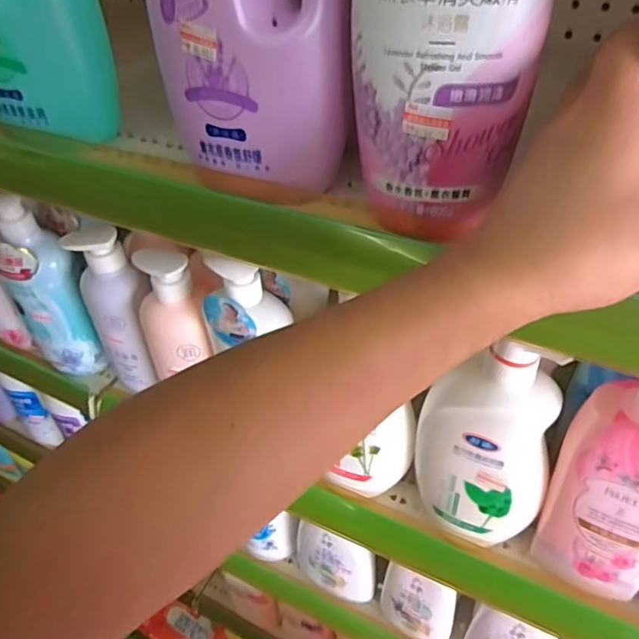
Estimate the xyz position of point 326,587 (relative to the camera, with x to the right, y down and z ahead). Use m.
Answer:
(0.009, 0.353, 0.741)

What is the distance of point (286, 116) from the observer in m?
0.315

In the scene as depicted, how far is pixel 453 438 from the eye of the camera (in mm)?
438

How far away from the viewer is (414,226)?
0.311m

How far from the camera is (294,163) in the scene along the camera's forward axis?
33.8 centimetres

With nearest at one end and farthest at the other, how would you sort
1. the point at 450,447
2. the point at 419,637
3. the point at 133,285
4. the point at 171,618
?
the point at 450,447 → the point at 133,285 → the point at 419,637 → the point at 171,618

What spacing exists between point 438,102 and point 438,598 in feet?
1.840

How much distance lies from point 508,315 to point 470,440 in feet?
0.759

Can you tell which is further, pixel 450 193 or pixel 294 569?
pixel 294 569

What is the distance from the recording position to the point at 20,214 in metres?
0.567

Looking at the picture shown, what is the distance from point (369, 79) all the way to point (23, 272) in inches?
18.01

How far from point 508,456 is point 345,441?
0.237 metres

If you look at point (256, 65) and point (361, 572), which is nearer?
point (256, 65)

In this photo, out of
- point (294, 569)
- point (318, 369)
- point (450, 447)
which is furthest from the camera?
point (294, 569)

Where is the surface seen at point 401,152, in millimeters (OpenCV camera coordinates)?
(42, -85, 286)

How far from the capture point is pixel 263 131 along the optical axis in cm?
32.0

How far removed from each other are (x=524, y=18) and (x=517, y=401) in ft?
0.810

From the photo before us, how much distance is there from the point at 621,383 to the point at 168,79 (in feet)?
1.156

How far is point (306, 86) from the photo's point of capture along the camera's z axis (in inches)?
12.03

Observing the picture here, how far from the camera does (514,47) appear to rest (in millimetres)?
250

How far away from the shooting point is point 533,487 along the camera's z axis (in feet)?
1.472

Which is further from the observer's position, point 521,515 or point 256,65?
point 521,515

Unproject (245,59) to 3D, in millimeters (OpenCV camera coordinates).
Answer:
(-39, -135, 296)
